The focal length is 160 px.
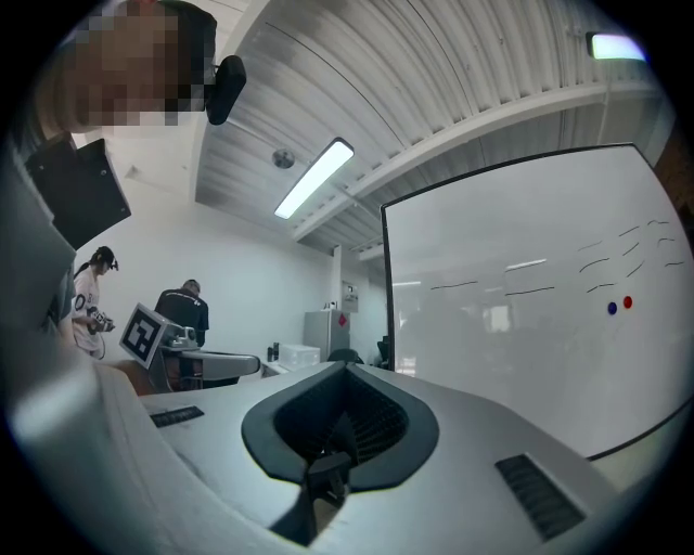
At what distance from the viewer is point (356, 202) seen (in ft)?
6.52

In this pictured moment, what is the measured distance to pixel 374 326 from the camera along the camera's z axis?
12.517ft

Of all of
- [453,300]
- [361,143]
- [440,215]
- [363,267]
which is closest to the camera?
[453,300]

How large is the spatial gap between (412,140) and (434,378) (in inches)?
81.91

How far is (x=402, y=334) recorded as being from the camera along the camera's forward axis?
0.47 meters

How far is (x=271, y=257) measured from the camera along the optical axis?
261.0 centimetres

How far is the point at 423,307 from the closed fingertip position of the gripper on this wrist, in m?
0.42

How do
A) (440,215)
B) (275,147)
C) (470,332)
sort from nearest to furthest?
1. (470,332)
2. (440,215)
3. (275,147)

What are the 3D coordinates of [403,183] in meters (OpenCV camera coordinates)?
(0.784, -1.266, 1.984)

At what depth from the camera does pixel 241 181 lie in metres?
1.86

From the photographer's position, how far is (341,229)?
3066 millimetres

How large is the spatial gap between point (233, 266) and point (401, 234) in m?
2.44

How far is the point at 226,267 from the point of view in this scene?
6.770 ft

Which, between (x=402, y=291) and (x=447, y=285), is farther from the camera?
(x=402, y=291)

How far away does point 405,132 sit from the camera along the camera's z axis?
1323 millimetres

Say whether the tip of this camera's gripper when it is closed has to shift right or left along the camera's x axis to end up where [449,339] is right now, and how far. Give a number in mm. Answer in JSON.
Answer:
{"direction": "right", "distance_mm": 285}

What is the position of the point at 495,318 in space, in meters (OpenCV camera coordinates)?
(0.378, 0.105, 0.325)

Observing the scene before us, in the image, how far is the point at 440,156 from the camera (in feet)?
4.98

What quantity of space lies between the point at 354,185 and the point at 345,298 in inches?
82.60

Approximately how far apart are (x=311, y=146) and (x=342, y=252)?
7.324 ft

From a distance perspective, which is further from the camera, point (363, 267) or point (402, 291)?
point (363, 267)

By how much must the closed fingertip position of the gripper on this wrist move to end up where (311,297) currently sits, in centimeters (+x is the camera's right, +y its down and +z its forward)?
(-63.4, 33.3, 290.7)

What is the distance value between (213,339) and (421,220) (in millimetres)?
2585

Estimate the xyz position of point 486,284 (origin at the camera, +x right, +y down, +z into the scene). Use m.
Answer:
(0.373, 0.020, 0.359)

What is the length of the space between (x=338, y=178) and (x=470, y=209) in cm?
192.3

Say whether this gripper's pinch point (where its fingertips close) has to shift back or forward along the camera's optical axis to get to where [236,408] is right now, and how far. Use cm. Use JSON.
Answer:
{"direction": "back", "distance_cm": 5.1}

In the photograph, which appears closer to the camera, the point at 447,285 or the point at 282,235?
the point at 447,285
